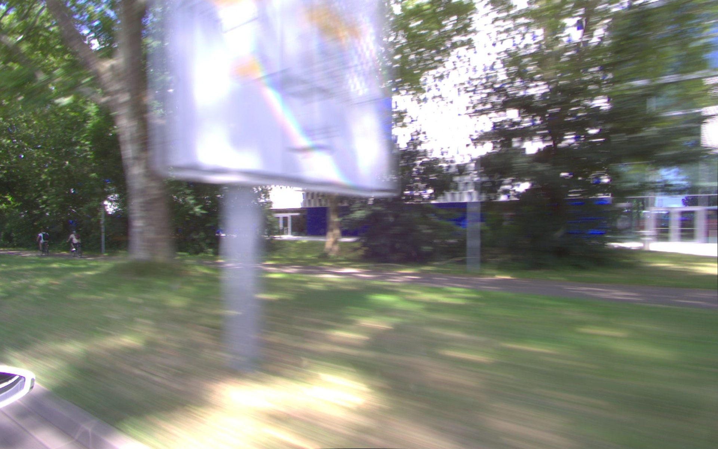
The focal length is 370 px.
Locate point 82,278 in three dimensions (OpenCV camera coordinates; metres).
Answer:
(-6.33, 1.03, 8.40)

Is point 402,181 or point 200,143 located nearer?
point 200,143

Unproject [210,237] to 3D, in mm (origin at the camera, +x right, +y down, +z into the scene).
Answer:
(-10595, 405, 26065)

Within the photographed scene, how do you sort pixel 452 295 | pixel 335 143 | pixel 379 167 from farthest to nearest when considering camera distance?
1. pixel 452 295
2. pixel 379 167
3. pixel 335 143

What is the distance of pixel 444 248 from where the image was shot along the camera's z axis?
19884 millimetres

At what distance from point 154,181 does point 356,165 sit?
6594 mm

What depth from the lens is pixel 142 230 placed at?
910 cm

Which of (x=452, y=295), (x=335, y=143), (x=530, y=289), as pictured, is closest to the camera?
(x=335, y=143)

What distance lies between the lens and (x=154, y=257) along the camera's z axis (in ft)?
29.7

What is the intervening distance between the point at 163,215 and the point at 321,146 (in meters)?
6.77

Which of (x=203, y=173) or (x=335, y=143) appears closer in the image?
(x=203, y=173)

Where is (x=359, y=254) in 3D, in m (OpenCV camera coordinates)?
(0.03, 1.58, 25.94)

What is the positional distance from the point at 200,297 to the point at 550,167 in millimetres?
12663

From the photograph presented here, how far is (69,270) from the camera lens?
10024 millimetres

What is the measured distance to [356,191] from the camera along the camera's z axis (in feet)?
16.0

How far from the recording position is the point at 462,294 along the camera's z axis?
7.46 meters

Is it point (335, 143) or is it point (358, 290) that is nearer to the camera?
point (335, 143)

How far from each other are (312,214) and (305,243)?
979 cm

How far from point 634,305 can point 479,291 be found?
9.12ft

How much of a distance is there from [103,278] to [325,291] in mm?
5097

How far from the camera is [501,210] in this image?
1539cm

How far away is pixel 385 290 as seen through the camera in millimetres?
7824

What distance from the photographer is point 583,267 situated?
14.7 m
